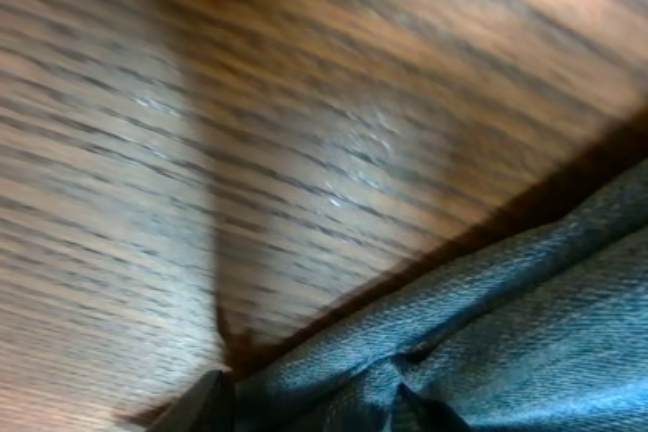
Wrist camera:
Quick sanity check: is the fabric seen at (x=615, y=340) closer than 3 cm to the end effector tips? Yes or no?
No
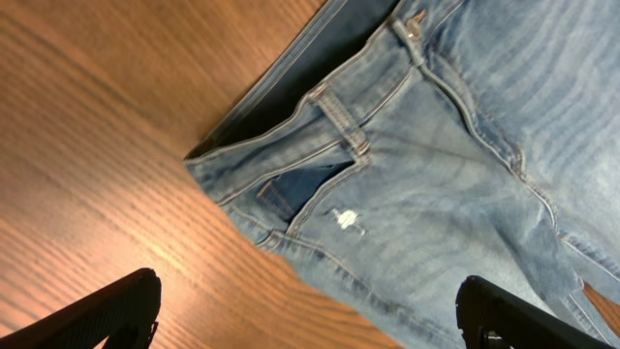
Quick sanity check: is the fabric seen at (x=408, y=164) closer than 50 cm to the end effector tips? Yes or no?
Yes
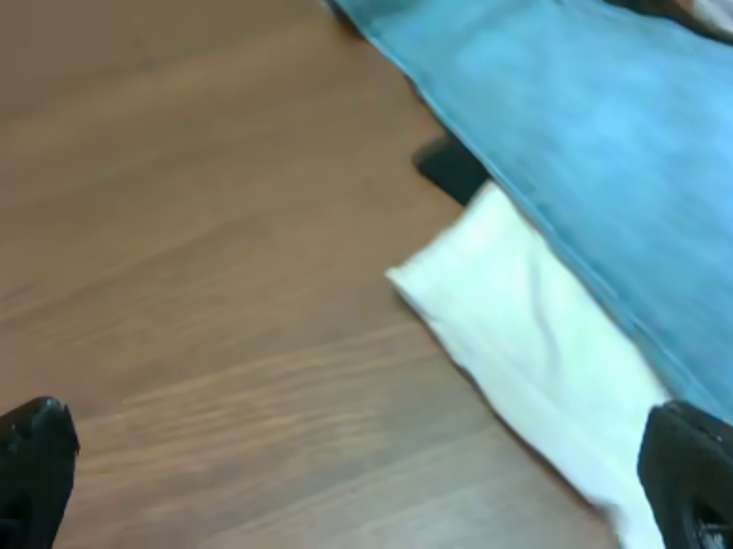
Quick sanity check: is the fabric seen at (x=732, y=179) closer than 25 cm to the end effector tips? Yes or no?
No
